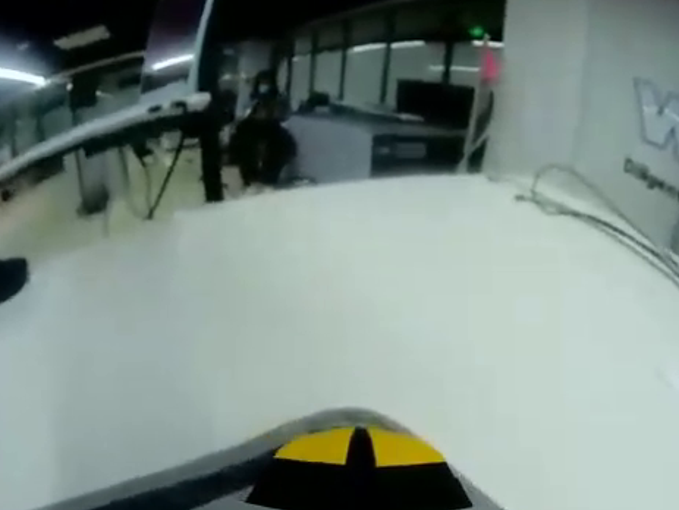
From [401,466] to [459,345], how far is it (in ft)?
0.37

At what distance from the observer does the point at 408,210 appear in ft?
1.22

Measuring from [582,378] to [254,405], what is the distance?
19.8 cm

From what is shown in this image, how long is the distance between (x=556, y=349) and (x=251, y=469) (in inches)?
7.78

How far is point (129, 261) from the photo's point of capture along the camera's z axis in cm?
23.5

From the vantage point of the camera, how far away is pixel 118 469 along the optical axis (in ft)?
0.28

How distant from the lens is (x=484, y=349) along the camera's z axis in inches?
6.63

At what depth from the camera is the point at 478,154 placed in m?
2.25

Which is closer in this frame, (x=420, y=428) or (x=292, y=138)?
(x=420, y=428)

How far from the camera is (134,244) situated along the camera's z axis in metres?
0.26

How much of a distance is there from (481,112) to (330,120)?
1173mm

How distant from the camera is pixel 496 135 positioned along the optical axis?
2.12 meters

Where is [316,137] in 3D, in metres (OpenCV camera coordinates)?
(-0.174, -0.865, 2.158)

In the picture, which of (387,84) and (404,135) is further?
(387,84)

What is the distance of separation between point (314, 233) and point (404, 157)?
1898mm

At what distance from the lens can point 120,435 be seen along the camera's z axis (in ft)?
0.33

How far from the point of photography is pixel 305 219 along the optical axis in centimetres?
32.5

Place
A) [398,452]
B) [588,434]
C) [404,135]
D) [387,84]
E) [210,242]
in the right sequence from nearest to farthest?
[398,452]
[588,434]
[210,242]
[404,135]
[387,84]

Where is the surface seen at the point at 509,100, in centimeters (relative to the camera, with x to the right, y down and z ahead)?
(127.7, -123.2, 192.5)

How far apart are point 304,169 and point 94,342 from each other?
2.34 meters

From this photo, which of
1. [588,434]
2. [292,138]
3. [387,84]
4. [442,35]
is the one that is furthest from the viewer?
[387,84]

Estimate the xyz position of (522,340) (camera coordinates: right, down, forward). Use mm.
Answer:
(122, 54, 175)

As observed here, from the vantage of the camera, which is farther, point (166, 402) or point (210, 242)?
point (210, 242)
